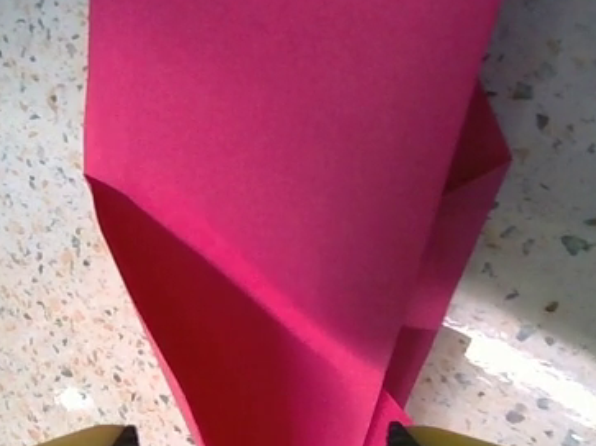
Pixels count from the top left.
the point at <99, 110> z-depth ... 5.9 inches
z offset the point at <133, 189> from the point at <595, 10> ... 1.9 inches
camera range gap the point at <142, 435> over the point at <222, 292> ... 1.4 inches
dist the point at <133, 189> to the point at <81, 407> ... 2.9 inches
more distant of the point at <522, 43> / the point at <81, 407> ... the point at <81, 407>
